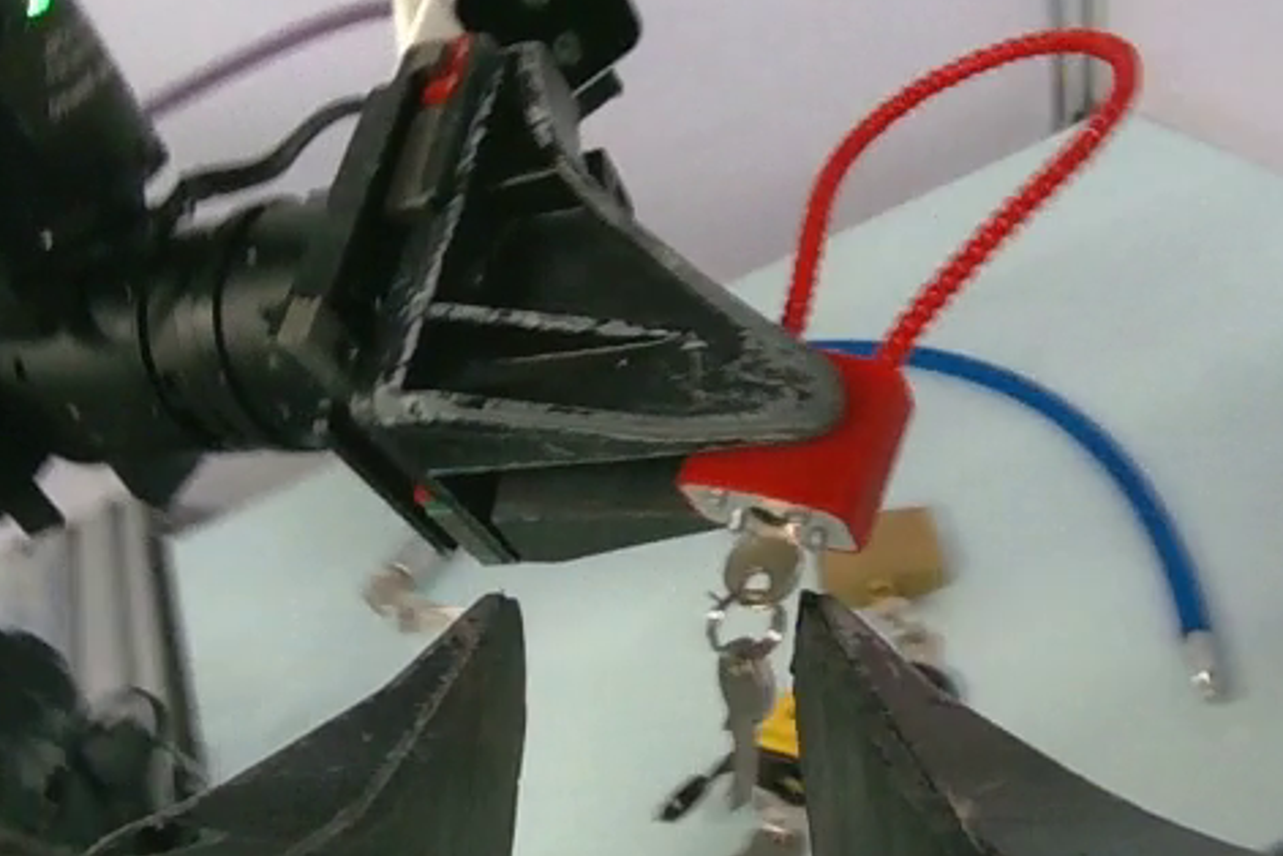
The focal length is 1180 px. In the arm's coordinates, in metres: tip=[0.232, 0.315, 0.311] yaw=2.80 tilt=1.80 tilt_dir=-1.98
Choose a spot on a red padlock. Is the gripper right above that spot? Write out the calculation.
Red padlock: pixel (810, 481)
Where the gripper would land: below the picture
Gap right in the picture: about 0.020 m
Gap up in the picture: about 0.048 m
Picture right, in the arm's axes = (cos(yaw), sin(yaw)) = (cos(2.80), sin(2.80)) = (-0.942, 0.335)
Picture up, in the arm's axes = (-sin(yaw), cos(yaw)) = (-0.335, -0.942)
Move = gap right * picture right + gap up * picture up = 0.020 * (-0.942, 0.335) + 0.048 * (-0.335, -0.942) = (-0.035, -0.039) m
Target = tip + move = (0.232, 0.315) + (-0.035, -0.039) = (0.197, 0.276) m
Length of the move = sqrt((-0.035)^2 + (-0.039)^2) = 0.052 m
Lined up (within 0.02 m)? 0.052 >= 0.02, so no
